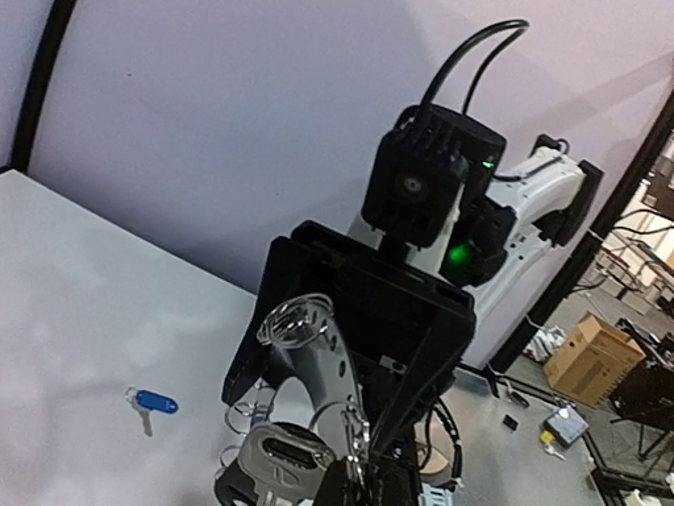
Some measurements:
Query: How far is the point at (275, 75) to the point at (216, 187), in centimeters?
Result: 20.6 cm
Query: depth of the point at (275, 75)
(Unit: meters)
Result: 0.649 m
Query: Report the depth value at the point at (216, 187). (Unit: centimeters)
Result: 72.2 cm
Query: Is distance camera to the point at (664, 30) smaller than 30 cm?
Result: No
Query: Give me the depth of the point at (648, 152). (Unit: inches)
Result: 25.7 in
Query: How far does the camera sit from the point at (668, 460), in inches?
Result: 98.0 in
